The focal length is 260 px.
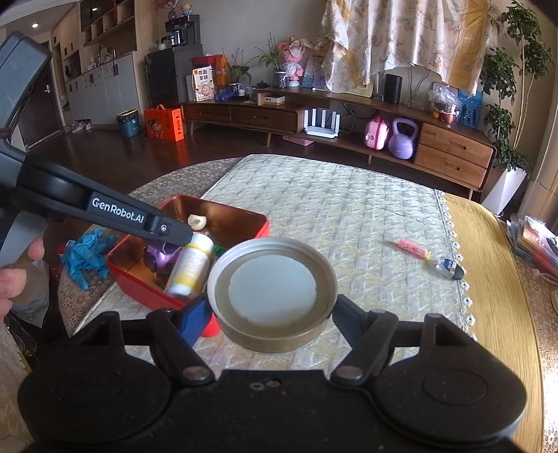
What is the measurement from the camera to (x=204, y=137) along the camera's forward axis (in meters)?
2.160

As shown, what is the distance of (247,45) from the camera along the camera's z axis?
5.777ft

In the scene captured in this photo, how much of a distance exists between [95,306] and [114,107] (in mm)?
3313

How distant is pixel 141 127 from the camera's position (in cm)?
242.9

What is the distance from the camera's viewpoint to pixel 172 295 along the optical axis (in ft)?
0.933

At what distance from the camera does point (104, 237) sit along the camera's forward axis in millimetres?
441

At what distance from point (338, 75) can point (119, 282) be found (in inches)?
72.02

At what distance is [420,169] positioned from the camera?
143.4cm

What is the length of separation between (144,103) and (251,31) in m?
1.426

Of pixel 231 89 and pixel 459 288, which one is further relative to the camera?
pixel 231 89

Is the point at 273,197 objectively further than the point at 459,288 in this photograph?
Yes

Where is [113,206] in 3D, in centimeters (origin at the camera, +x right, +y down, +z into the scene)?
(-7.4, -1.4, 10.2)

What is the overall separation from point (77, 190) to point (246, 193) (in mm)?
459

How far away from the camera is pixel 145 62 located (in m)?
2.002

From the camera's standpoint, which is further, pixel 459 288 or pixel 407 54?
pixel 407 54

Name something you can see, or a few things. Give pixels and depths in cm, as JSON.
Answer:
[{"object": "red box", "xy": [258, 219], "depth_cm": 38.3}, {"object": "round metal lid", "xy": [272, 278], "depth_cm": 13.9}]

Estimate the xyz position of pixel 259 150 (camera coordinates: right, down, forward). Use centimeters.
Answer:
(-10.7, -66.2, 190.1)

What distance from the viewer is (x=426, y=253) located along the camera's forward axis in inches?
15.10
